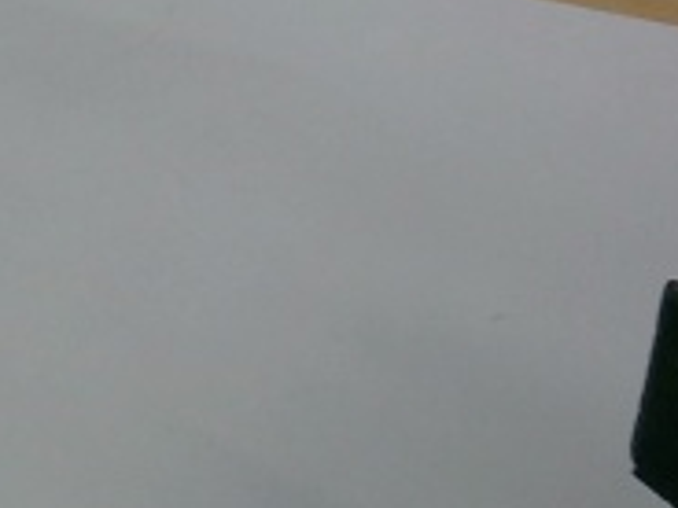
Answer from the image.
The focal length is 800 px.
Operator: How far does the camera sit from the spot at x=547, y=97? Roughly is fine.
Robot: About 15 in
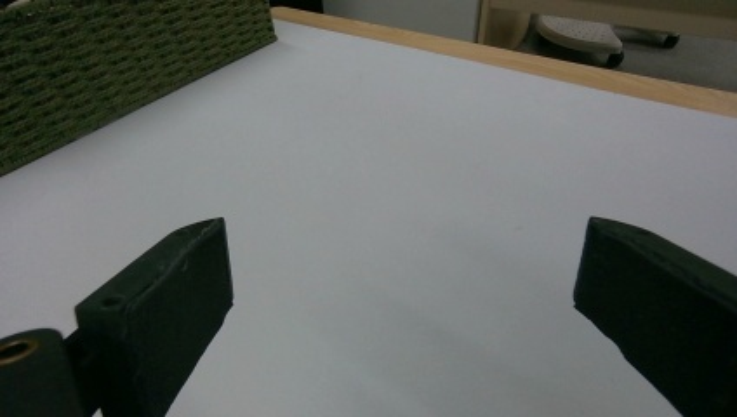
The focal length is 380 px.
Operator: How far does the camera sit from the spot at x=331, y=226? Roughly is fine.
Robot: About 11 in
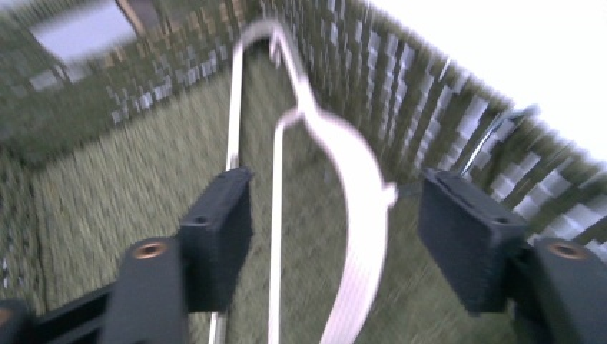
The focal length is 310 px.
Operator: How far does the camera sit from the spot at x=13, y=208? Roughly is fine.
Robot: About 9 in
